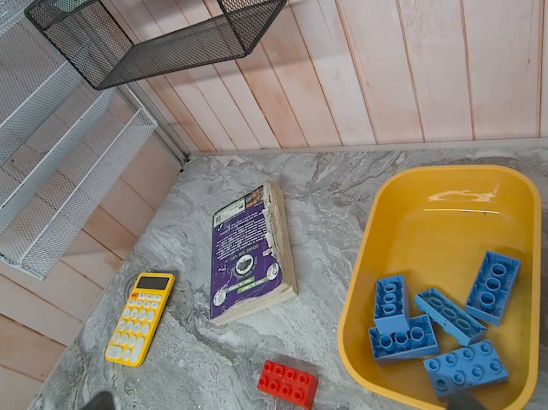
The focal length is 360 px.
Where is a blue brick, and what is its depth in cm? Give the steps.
Pixel: (464, 368)
Endpoints: (430, 380), (499, 359)
Size in pixels = sqrt((499 - 430)^2 + (380 - 359)^2) = 72 px
True size ≈ 6.2 cm
Distance = focal length * true size / size in pixels = 360 * 6.2 / 72 = 31.0 cm
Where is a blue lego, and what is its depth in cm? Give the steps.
Pixel: (497, 276)
Endpoints: (481, 319), (503, 255)
Size in pixels = sqrt((503 - 481)^2 + (319 - 255)^2) = 68 px
True size ≈ 7.0 cm
Distance = focal length * true size / size in pixels = 360 * 7.0 / 68 = 37.1 cm
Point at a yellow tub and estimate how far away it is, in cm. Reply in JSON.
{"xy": [447, 213], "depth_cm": 45.0}
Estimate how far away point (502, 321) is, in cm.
35.6
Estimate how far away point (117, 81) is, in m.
0.543
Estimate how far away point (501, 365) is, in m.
0.318
